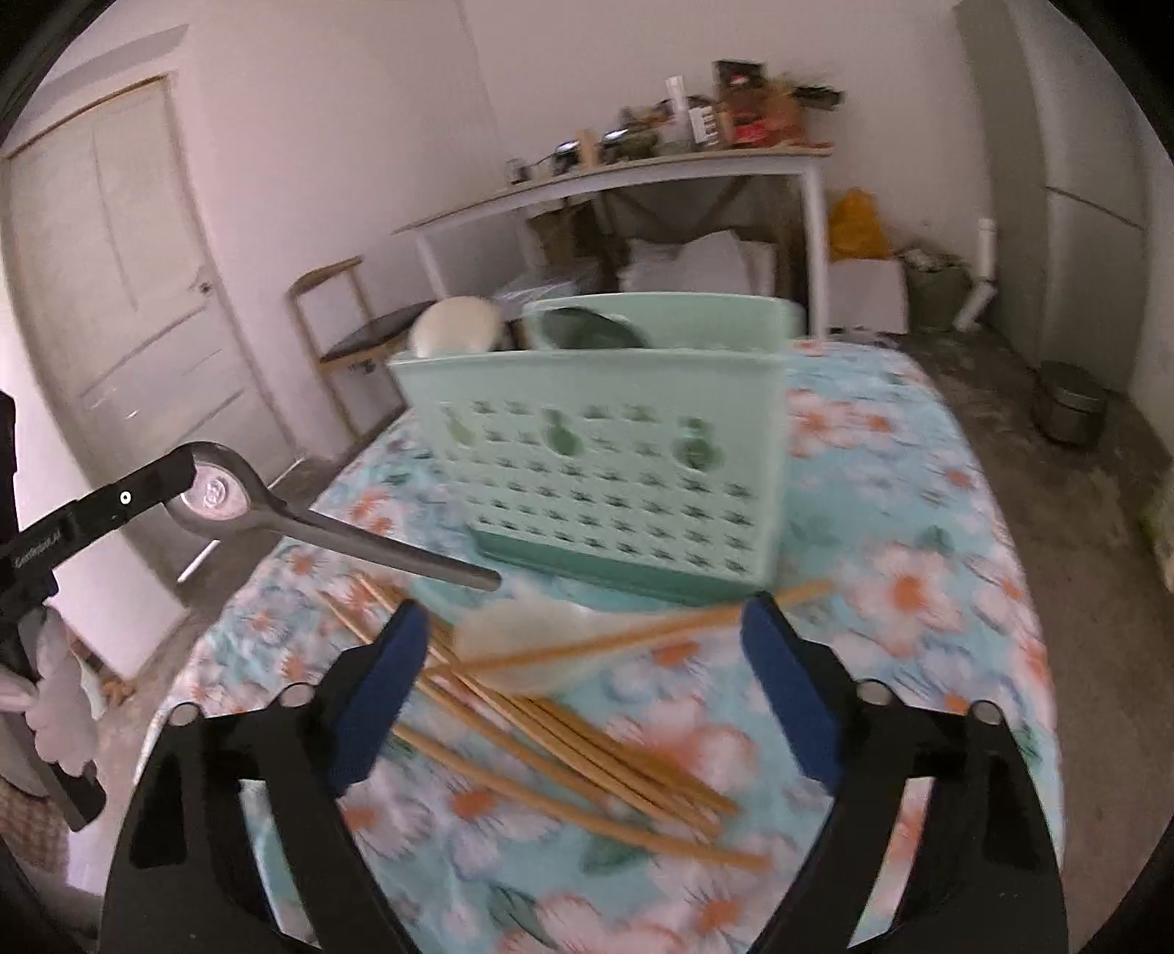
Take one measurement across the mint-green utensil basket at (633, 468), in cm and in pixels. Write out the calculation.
Real span ≈ 15.0 cm
Edge pixels: (575, 577), (600, 295)
Apparent span = sqrt((600 - 575)^2 + (577 - 295)^2) = 283 px
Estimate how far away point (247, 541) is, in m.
1.320
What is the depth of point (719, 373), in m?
0.137
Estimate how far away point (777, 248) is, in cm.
132.1
